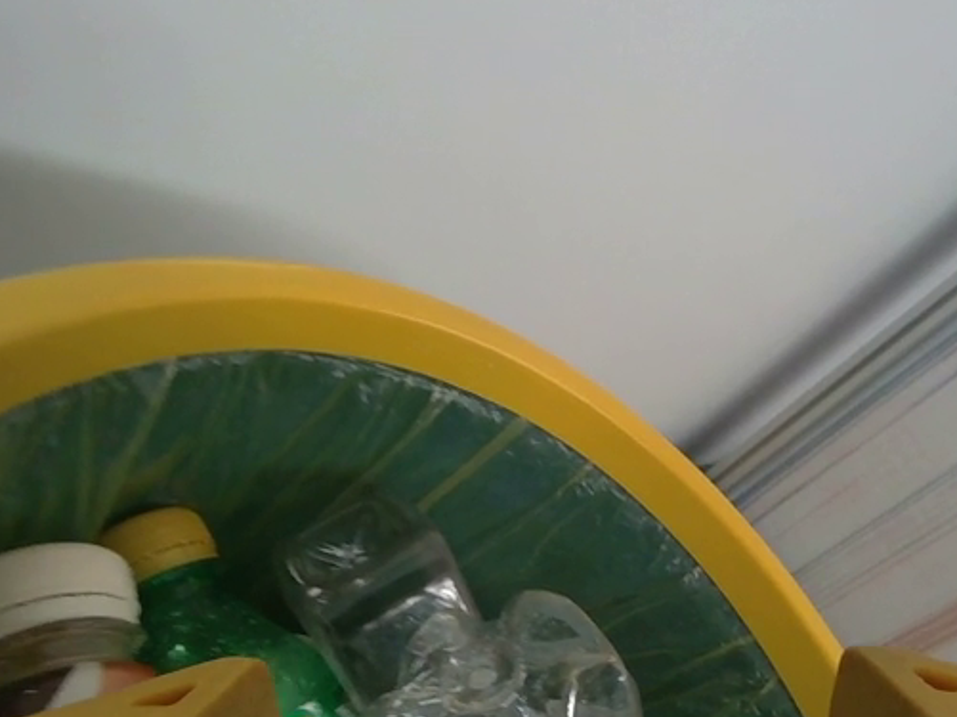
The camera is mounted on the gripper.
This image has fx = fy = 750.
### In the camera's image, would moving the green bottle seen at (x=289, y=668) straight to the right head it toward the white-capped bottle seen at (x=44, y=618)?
no

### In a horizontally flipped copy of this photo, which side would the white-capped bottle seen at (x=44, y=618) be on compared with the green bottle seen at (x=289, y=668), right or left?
right

